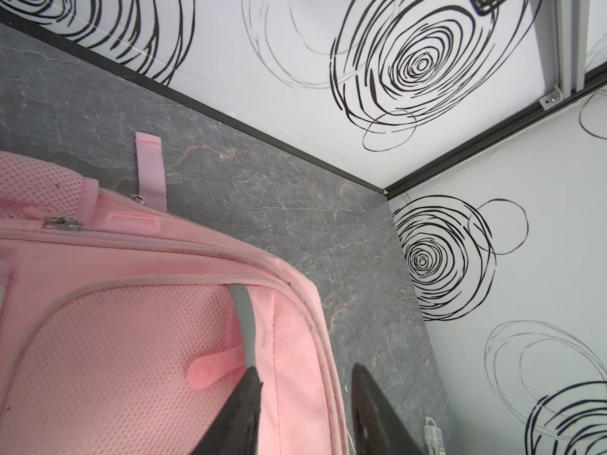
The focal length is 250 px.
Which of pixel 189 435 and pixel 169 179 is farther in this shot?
pixel 169 179

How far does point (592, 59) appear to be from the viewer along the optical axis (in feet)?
1.55

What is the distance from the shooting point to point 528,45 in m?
0.43

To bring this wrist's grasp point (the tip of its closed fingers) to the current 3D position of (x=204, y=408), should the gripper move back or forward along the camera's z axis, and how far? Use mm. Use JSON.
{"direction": "forward", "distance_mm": 44}

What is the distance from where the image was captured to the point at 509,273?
0.56 metres

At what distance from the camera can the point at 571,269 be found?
1.622 feet

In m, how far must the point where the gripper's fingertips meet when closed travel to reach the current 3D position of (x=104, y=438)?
0.10

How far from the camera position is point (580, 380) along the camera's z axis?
464 millimetres

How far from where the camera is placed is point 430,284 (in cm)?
68.0

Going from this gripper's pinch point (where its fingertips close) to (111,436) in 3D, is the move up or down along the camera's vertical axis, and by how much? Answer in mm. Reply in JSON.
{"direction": "down", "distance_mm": 37}

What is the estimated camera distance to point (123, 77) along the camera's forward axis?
12.32 inches

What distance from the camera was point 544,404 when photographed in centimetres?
49.3

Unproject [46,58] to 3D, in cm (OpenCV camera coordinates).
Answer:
(-25.8, -15.9, 26.2)

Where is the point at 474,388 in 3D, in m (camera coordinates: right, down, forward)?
(0.399, 0.349, 0.576)

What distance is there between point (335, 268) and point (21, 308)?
38.5 cm

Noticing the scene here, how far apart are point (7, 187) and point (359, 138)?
0.53 meters

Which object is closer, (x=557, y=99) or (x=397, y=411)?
(x=397, y=411)

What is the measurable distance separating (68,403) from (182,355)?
0.05 m

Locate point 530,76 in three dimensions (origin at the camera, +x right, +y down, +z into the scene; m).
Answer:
(0.441, -0.273, 0.487)

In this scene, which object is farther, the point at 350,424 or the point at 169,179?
the point at 350,424

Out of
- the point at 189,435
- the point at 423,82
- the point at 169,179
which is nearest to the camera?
the point at 189,435

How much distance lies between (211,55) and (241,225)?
0.22 meters

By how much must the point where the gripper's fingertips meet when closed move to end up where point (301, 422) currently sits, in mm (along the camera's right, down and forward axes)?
(-2, 59, 60)

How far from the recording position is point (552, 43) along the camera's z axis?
0.43 meters

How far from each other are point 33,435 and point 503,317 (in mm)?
730

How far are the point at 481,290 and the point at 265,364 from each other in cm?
63.3

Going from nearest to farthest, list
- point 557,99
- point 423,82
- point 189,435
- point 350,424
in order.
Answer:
point 189,435 < point 350,424 < point 423,82 < point 557,99
